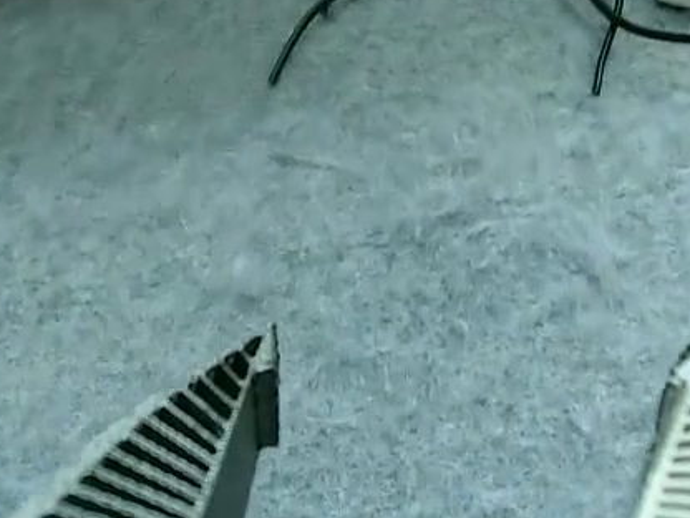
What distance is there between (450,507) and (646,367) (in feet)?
0.276

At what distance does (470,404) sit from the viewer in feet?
0.817

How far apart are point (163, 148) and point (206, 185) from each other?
0.027 metres

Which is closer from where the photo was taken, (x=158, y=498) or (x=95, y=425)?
(x=158, y=498)

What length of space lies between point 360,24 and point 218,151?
0.099 meters

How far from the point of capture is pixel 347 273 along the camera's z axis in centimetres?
27.3

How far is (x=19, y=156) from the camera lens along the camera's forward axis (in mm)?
296

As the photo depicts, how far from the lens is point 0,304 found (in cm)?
26.1

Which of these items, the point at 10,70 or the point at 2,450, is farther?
the point at 10,70

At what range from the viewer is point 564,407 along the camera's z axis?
0.250 m

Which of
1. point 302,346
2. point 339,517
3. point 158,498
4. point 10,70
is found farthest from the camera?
point 10,70

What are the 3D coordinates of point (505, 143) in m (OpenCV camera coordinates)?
(0.066, -0.048, 0.309)

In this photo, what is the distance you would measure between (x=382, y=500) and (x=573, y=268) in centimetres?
11.1

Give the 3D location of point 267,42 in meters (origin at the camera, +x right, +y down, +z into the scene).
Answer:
(-0.035, -0.099, 0.337)

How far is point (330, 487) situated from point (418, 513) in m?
0.027

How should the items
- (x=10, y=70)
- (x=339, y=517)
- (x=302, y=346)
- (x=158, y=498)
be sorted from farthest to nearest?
(x=10, y=70) → (x=302, y=346) → (x=339, y=517) → (x=158, y=498)

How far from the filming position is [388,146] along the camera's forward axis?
30.6cm

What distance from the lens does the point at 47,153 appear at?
0.976ft

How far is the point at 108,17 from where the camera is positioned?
1.123 ft

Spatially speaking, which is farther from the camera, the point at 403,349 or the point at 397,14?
the point at 397,14

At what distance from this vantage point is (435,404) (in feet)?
0.815

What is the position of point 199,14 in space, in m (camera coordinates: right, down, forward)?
(-0.068, -0.115, 0.346)
